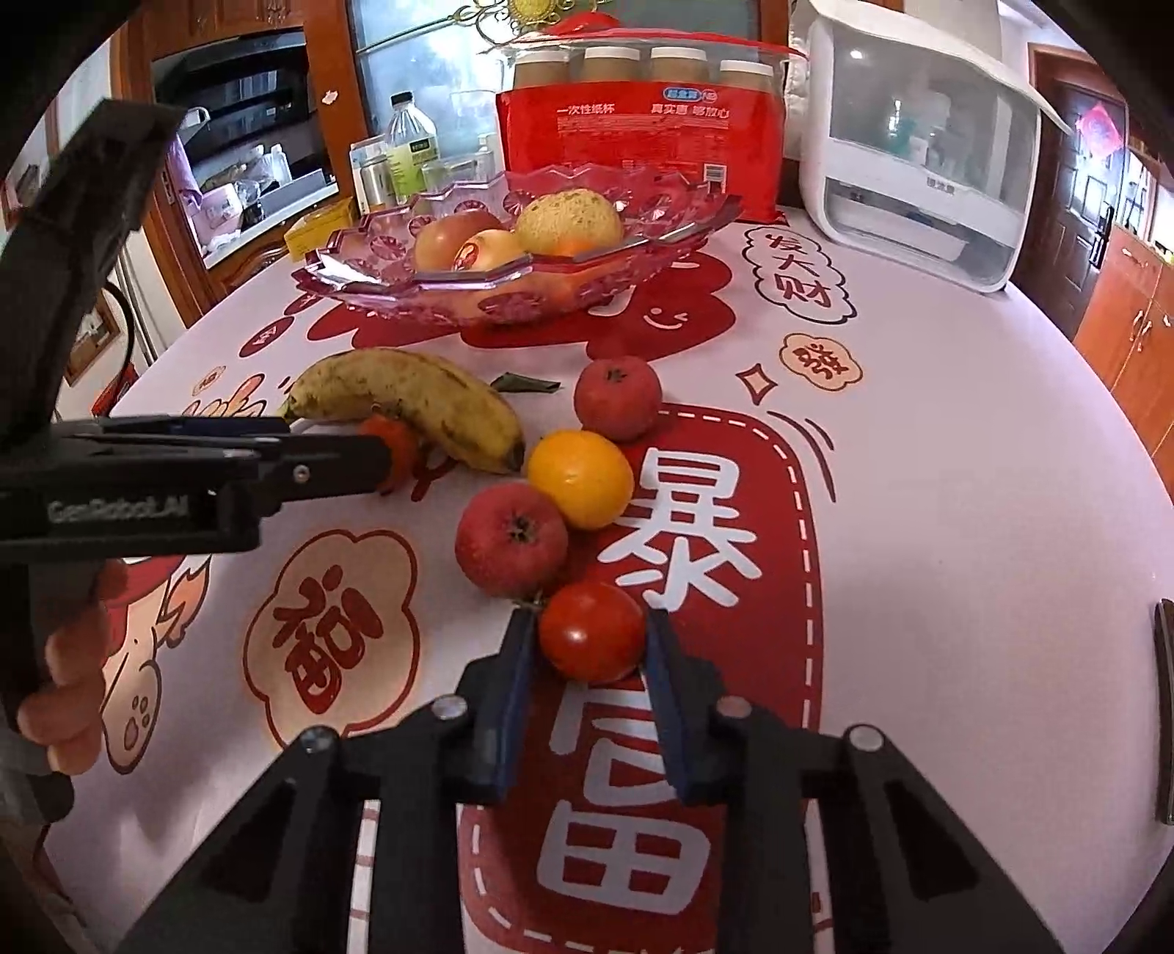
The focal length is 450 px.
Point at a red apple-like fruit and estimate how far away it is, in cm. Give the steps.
Pixel: (511, 547)
Endpoints: (464, 509), (559, 572)
Apparent size = sqrt((559 - 464)**2 + (572 - 509)**2) = 114 px
Physical size ~ 3.4 cm
Depth = focal length * physical size / apparent size = 450 * 3.4 / 114 = 13.4 cm
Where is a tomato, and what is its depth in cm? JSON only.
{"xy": [591, 632], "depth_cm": 10.6}
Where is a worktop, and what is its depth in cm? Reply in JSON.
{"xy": [954, 514], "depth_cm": 14.8}
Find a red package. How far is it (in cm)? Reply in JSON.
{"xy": [639, 140], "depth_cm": 32.6}
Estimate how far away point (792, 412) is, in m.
0.190
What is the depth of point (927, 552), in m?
0.139
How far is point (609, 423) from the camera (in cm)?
16.9
